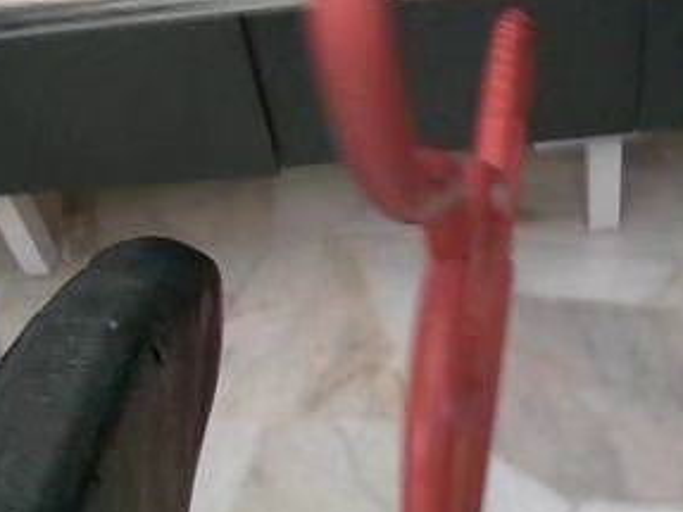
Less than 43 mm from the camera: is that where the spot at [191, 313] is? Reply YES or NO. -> NO
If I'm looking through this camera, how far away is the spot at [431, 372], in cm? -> Approx. 14.7 cm
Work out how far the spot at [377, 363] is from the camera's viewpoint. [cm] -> Approx. 107.9 cm
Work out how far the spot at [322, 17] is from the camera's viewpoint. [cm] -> Approx. 9.9 cm
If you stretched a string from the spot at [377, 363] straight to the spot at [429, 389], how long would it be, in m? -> Approx. 0.935 m
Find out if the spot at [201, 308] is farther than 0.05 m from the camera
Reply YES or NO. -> YES
